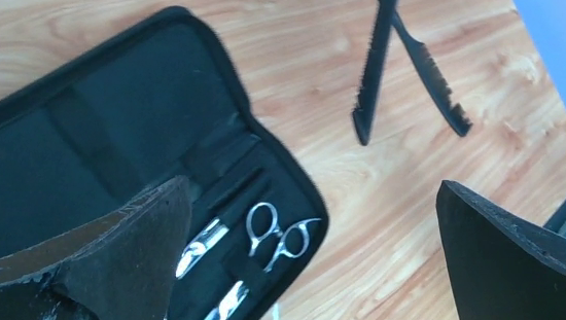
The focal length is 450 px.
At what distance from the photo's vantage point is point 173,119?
31.4 cm

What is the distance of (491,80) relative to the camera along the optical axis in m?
0.542

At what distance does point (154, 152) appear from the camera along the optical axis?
0.307 metres

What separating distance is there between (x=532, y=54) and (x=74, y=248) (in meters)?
0.674

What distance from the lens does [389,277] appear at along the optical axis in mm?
397

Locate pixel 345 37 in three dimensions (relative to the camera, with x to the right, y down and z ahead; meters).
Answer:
(0.063, -0.123, 0.437)

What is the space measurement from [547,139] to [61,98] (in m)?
0.579

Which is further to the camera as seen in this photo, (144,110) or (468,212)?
(144,110)

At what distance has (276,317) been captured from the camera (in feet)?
1.115

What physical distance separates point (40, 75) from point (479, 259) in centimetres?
29.2

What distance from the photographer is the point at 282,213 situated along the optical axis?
0.350m

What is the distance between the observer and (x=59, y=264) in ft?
0.271

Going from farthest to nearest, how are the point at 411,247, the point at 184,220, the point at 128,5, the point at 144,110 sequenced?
1. the point at 411,247
2. the point at 128,5
3. the point at 144,110
4. the point at 184,220

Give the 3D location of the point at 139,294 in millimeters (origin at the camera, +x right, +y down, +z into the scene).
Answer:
(-34, 32, 110)

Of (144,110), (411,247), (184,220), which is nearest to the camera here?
(184,220)

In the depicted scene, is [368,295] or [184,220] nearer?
[184,220]

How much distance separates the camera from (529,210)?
51.9 centimetres

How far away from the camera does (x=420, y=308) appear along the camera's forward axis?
406 mm

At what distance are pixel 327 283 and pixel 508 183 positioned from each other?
11.13 inches

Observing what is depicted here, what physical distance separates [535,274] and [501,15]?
0.612m

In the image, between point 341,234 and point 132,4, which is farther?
point 341,234

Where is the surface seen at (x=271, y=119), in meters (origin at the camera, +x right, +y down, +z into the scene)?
(-0.009, -0.034, 0.376)

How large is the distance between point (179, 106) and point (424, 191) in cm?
25.9
